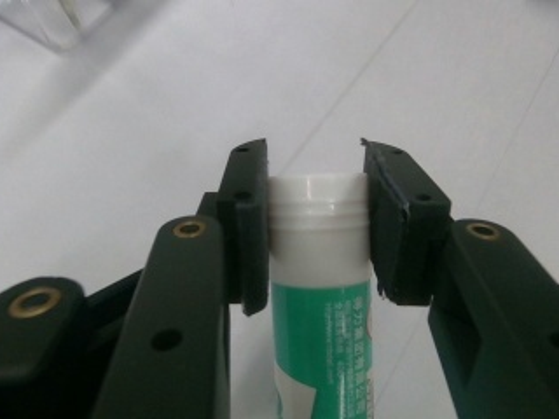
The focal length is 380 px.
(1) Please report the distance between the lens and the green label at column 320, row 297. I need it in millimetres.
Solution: 98
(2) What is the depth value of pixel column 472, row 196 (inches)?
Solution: 7.8
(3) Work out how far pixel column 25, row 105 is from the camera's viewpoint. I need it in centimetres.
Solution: 18.9
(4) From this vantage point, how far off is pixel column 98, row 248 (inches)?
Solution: 6.7
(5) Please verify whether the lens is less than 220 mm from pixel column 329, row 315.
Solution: yes
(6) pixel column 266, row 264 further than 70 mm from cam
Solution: yes
